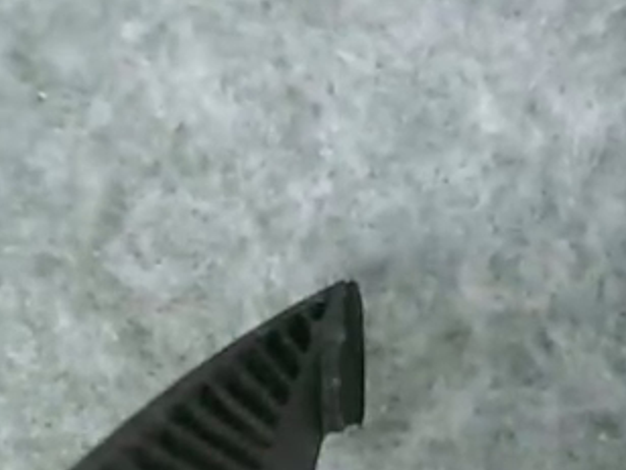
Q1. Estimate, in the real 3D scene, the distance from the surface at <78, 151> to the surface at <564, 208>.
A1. 67 mm.

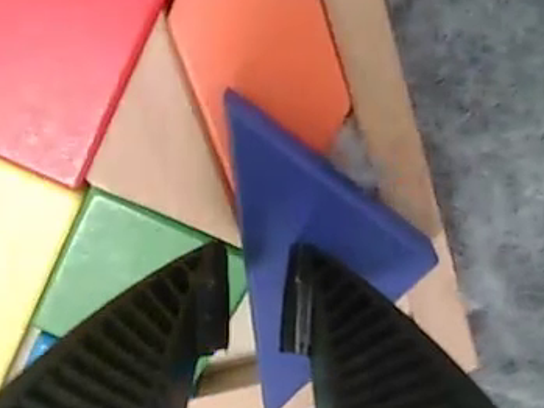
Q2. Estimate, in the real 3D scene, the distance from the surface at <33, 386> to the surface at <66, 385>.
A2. 4 mm.

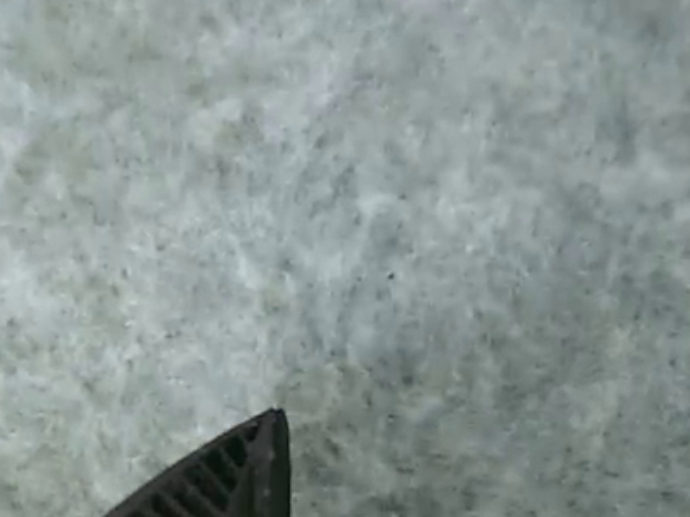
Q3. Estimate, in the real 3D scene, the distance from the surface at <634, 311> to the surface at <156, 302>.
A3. 84 mm.

